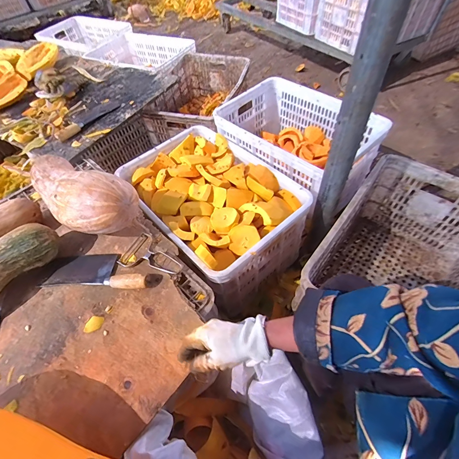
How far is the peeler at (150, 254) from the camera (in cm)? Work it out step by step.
Edges: (137, 237), (177, 274)
Physical size parallel to the image plane ≈ 12.4 cm
Size in the image = √((177 - 137)² + (274 - 237)²) = 54 px
Focal length ≈ 280 px
Distance from the camera = focal length × physical size / size in the image = 280 × 12.4 / 54 = 64.3 cm
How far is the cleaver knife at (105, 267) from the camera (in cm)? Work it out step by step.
Edges: (49, 275), (161, 278)
Physical size parallel to the image plane ≈ 24.9 cm
Size in the image = √((161 - 49)² + (278 - 275)²) = 112 px
Distance from the camera = focal length × physical size / size in the image = 280 × 24.9 / 112 = 62.2 cm
